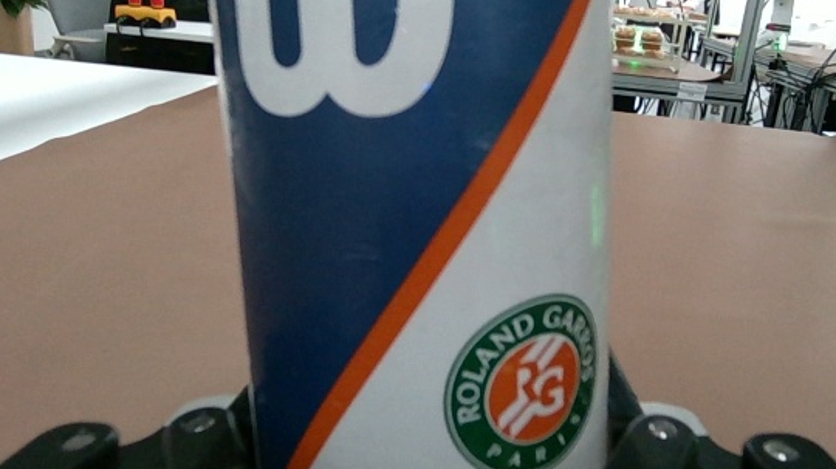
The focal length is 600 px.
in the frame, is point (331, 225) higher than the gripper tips Yes.
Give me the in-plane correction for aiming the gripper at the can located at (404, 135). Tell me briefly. Just 1 mm left and 72 mm up.
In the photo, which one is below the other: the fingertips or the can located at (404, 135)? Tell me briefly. The fingertips appear below the can located at (404, 135) in the photo.
